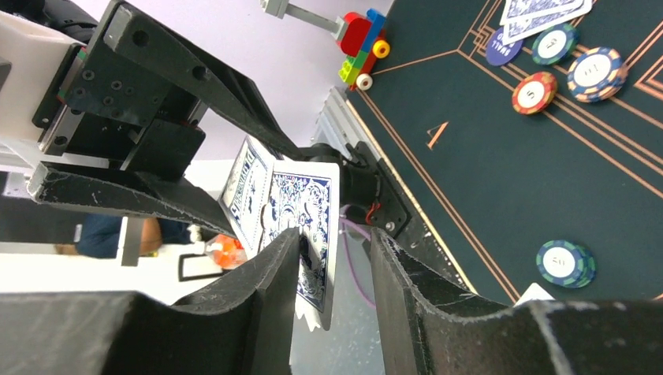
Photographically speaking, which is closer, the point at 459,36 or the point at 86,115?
the point at 86,115

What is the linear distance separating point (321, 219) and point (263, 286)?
0.059 m

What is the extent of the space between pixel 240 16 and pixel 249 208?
1.743ft

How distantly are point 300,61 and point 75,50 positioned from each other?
56.7cm

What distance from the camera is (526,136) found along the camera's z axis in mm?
360

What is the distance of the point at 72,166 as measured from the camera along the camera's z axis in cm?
19.2

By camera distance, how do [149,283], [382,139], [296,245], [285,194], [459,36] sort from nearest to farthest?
[296,245] → [285,194] → [459,36] → [382,139] → [149,283]

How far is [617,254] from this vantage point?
276 millimetres

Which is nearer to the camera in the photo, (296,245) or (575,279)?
(296,245)

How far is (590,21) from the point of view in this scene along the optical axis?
0.318 meters

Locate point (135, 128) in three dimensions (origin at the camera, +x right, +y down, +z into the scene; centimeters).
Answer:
(-11.7, -3.5, 20.6)

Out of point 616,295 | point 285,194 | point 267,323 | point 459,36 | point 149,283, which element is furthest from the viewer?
point 149,283

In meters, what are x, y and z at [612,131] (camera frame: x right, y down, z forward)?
(0.245, -0.048, 0.290)

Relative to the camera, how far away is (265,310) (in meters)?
0.073

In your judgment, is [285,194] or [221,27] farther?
[221,27]

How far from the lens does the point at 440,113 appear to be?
18.63 inches

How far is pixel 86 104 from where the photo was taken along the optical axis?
17.9 cm

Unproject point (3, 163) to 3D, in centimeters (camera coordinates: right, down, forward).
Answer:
(-48.3, -3.5, 51.0)

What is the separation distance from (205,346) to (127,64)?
182 millimetres

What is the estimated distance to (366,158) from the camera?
604 mm

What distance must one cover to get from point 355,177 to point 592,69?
31.5 cm

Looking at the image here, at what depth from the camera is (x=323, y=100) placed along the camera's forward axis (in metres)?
0.783

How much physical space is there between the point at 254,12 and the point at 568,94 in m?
0.521
